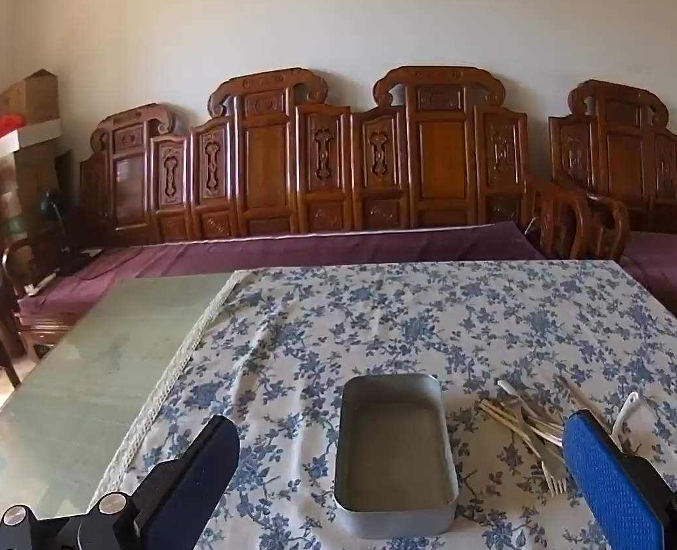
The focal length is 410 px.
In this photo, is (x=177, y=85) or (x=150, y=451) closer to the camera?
(x=150, y=451)

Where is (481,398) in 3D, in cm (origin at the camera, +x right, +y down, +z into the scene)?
(19.4, 17.0, 51.1)

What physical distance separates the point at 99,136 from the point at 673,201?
2.713 meters

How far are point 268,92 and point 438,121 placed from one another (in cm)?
69.6

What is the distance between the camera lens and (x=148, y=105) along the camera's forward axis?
161.0 centimetres

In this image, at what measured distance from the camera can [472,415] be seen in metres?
0.486

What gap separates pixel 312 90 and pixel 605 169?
1243 mm

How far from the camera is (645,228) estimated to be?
1.370 meters

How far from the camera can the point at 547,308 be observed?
703 millimetres

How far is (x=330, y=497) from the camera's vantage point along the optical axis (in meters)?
0.398

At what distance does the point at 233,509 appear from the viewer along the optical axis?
0.390 metres

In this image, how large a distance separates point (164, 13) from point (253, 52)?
21.01 inches

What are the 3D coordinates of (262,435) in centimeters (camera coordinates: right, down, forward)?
(-10.4, 20.7, 49.5)

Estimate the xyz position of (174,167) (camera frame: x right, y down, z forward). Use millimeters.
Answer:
(-745, -484, 1665)

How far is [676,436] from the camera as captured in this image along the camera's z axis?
36.4cm

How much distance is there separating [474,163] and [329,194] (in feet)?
1.899

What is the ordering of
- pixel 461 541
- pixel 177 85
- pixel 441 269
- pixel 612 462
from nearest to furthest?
pixel 612 462 → pixel 461 541 → pixel 441 269 → pixel 177 85

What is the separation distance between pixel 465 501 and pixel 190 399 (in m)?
0.420

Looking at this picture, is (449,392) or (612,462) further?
(449,392)

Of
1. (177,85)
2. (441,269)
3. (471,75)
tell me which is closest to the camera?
(441,269)

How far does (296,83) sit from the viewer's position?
59.07 inches

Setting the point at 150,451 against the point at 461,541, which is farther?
the point at 150,451

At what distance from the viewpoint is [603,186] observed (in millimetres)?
1384
